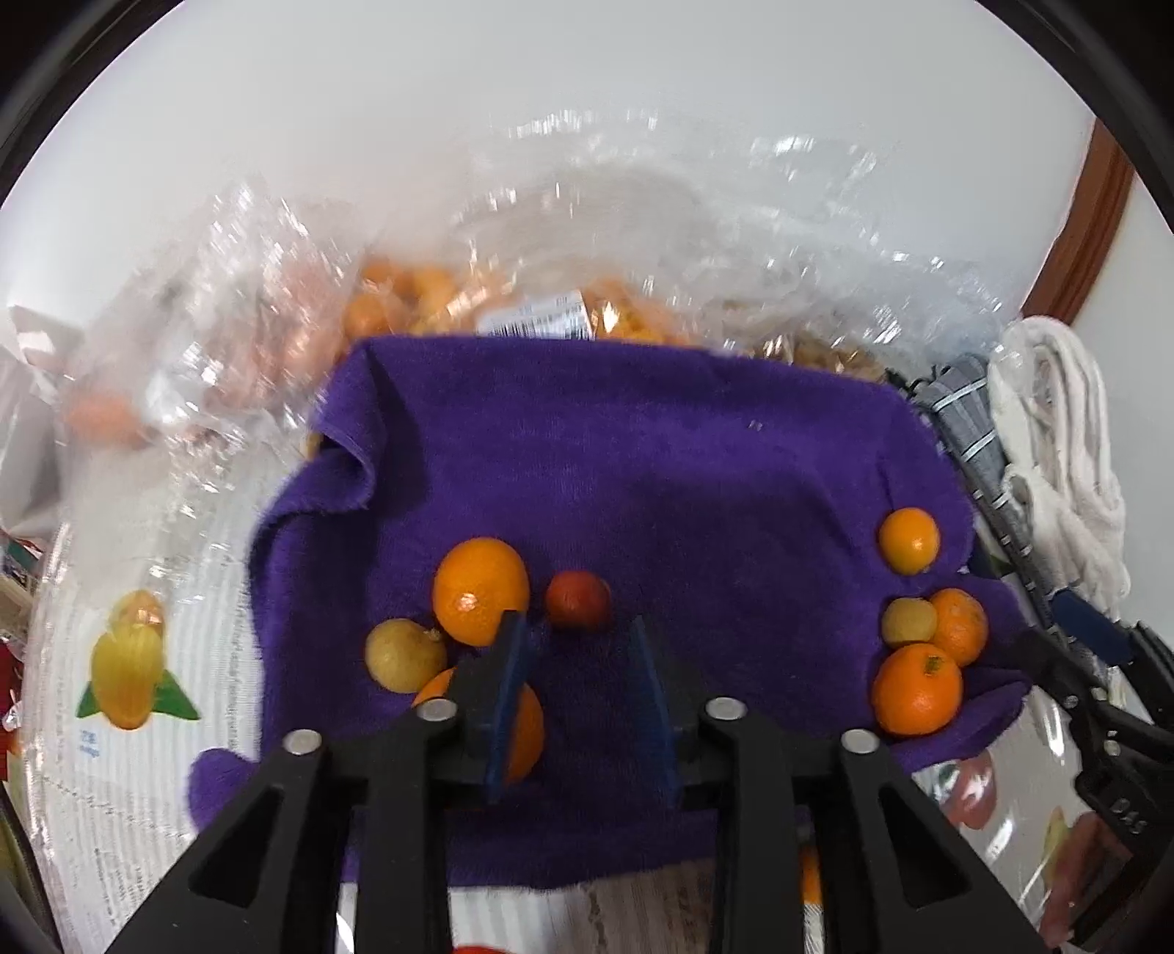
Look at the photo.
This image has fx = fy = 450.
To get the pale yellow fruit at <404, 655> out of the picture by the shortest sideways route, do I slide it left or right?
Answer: left
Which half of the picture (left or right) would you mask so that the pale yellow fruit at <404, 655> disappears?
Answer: left
